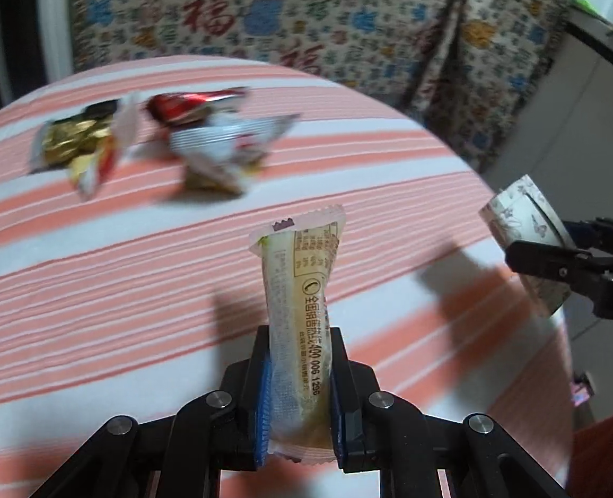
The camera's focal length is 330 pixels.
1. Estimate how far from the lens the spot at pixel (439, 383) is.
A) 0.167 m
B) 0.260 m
A
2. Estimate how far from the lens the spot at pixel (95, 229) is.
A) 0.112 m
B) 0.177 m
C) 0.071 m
B
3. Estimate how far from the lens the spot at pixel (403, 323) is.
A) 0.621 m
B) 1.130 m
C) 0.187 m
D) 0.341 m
C
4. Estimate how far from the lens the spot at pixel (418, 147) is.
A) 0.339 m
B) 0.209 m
A
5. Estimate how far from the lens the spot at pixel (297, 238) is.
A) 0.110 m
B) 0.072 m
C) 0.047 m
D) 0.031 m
A
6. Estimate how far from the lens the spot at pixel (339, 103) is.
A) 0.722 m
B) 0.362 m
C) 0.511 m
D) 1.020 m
B
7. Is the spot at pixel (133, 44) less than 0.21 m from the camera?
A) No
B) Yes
A
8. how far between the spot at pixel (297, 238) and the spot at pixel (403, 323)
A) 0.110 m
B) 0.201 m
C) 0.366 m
A
